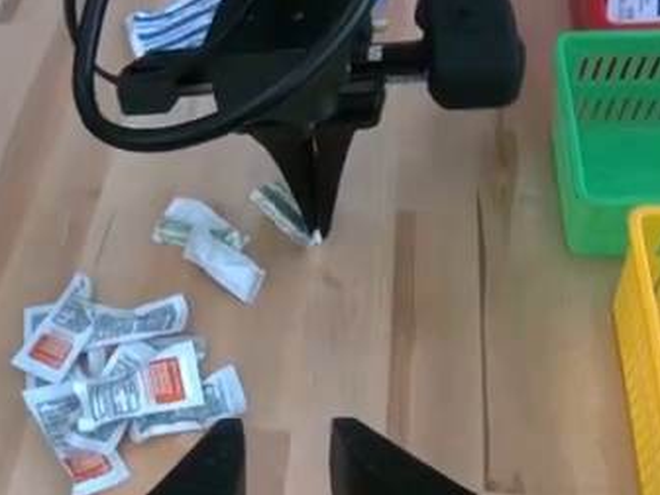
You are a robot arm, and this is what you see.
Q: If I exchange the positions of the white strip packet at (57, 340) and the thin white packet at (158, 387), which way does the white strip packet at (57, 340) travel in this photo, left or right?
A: Right.
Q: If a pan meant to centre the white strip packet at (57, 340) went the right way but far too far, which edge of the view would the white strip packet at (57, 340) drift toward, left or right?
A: Right.
